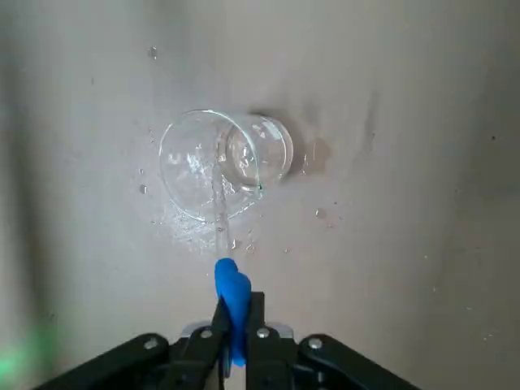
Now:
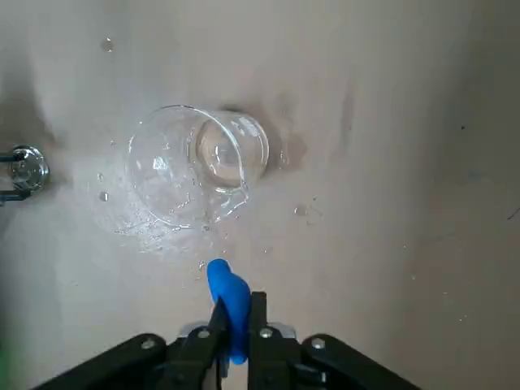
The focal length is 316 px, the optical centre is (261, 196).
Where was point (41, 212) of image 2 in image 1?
[89, 200]
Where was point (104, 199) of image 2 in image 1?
[143, 192]
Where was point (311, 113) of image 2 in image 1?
[335, 118]
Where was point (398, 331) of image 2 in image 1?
[416, 342]
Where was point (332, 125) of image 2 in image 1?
[356, 130]
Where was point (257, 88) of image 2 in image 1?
[284, 94]
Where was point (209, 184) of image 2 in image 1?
[235, 182]
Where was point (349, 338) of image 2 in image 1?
[365, 343]
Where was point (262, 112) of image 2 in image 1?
[288, 116]
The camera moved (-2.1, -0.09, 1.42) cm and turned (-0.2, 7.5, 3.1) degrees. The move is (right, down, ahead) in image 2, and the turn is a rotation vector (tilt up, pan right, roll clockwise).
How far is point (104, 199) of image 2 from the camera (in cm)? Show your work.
In image 1: (143, 192)
Lens distortion: small
Without the rotation = (143, 192) rotated by (0.2, -7.5, -3.1) degrees = (93, 199)
Disparity in x = 93 - 104 = -11 px
Pixels from centre = 93 - 261 = -168 px
Depth = (focal length × move right - pixels from centre × move ahead) / disparity = (316 × (-2.1) - (-168) × 1.42) / (-11) = (-663.6 - (-238.56)) / (-11) = -425.04 / (-11) = 38.6 cm
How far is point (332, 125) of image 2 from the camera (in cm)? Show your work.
In image 1: (356, 130)
Lens distortion: small
Without the rotation = (356, 130) rotated by (0.2, -7.5, -3.1) degrees = (309, 127)
Disparity in x = 309 - 332 = -23 px
Pixels from centre = 309 - 261 = 48 px
Depth = (focal length × move right - pixels from centre × move ahead) / disparity = (316 × (-2.1) - 48 × 1.42) / (-23) = (-663.6 - 68.16) / (-23) = -731.76 / (-23) = 31.8 cm
